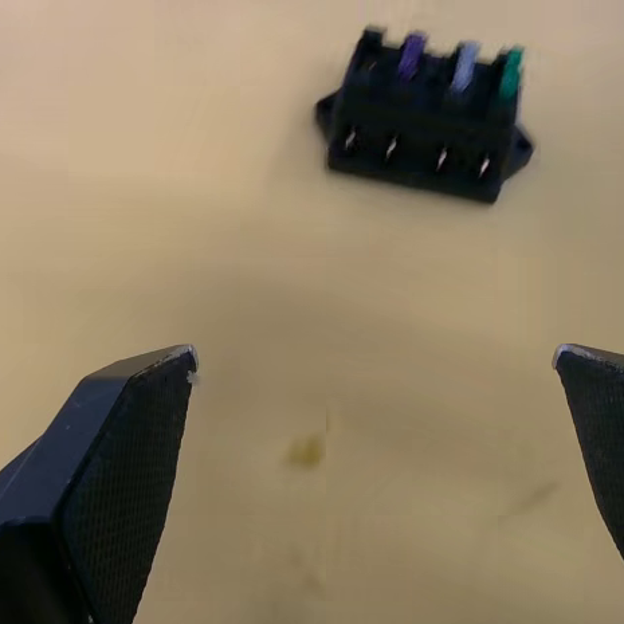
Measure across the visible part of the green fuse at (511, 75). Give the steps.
Physical size ≈ 1.6 cm
Edges: (506, 99), (517, 47)
Size in the image = √((517 - 506)² + (99 - 47)²) = 53 px
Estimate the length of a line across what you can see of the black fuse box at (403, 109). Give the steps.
Physical size ≈ 6.8 cm
Edges: (324, 98), (519, 127)
Size in the image = √((519 - 324)² + (127 - 98)²) = 197 px
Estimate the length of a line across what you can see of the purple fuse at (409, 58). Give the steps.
Physical size ≈ 1.6 cm
Edges: (403, 80), (417, 32)
Size in the image = √((417 - 403)² + (80 - 32)²) = 50 px
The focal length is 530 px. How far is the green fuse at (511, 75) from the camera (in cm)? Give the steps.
Depth = focal length × physical size / size in the image = 530 × 1.6 / 53 = 16.0 cm
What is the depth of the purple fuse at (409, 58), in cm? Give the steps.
Depth = focal length × physical size / size in the image = 530 × 1.6 / 50 = 17.0 cm
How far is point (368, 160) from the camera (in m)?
0.18
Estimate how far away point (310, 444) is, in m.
0.14
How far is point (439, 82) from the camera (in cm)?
16.5
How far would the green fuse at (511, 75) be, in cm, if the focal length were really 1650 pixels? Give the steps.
Depth = focal length × physical size / size in the image = 1650 × 1.6 / 53 = 49.8 cm
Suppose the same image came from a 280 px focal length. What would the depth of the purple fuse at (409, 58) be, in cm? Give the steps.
Depth = focal length × physical size / size in the image = 280 × 1.6 / 50 = 9.0 cm
